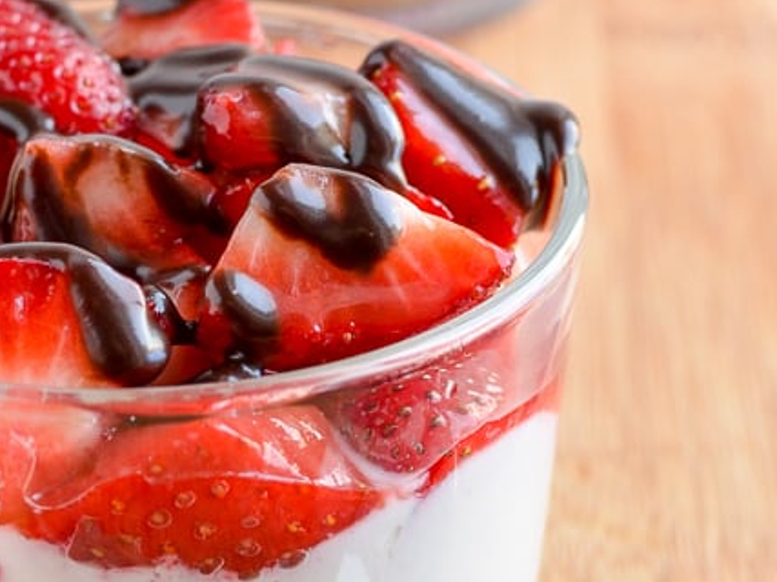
what depth is the sliced strawberry at pixel x=210, y=497 at
A rough figure will do. Use a full sentence. The sliced strawberry at pixel x=210, y=497 is at a depth of 32 centimetres.
From this vantage point, how far off is the glass rim at pixel x=175, y=391? A rough figure will do. Use a full sentence. The distance between the lens and the glass rim at pixel x=175, y=391 is 31 centimetres.
How far into the scene is the strawberry cheesecake dessert at pixel x=150, y=413, counting from the camera? A rough figure will do. Use a full sentence. The depth of the strawberry cheesecake dessert at pixel x=150, y=413 is 31 centimetres.
What is the depth value of the point at x=372, y=451? A rough figure will do. Use a full sentence. Relative to the camera, the point at x=372, y=451 sits at a depth of 32 centimetres.
Find the distance between the point at x=654, y=579 and the camera. A rough figure will do. Use a full sentence. From the lens, the point at x=654, y=579 is about 41 centimetres away.
